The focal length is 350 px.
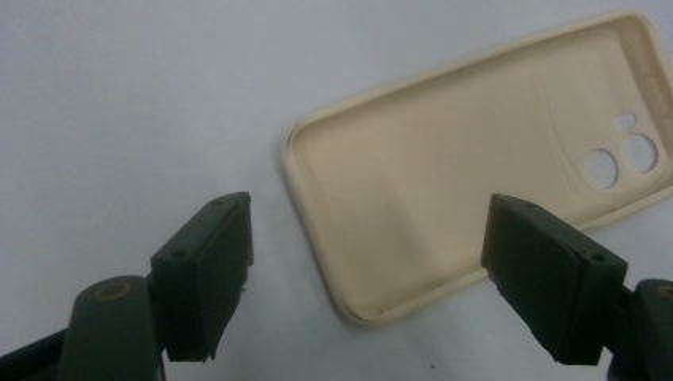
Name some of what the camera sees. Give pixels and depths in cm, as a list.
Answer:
- case [467,197]: 14.3 cm

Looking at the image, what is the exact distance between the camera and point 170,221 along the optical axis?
131mm

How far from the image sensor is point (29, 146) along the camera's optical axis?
127 millimetres

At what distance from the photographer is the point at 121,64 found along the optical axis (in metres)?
0.133

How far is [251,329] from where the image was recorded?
0.129 meters

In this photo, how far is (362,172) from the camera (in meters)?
0.140

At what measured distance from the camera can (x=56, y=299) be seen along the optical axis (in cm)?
12.2

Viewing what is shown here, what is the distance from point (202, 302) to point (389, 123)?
0.104 m

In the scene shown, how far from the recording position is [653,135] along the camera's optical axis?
0.501 ft

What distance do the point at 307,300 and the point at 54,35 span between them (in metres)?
0.139

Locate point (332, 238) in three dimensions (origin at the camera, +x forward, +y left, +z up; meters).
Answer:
(0.136, 0.001, -0.019)

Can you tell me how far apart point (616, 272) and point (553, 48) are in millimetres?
126

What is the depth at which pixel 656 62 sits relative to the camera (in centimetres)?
15.2

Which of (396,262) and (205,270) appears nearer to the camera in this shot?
(205,270)

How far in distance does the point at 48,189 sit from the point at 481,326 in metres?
0.175

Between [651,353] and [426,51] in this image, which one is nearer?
[651,353]

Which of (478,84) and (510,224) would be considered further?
(478,84)

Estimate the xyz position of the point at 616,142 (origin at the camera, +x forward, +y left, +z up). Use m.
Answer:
(0.151, -0.124, 0.021)
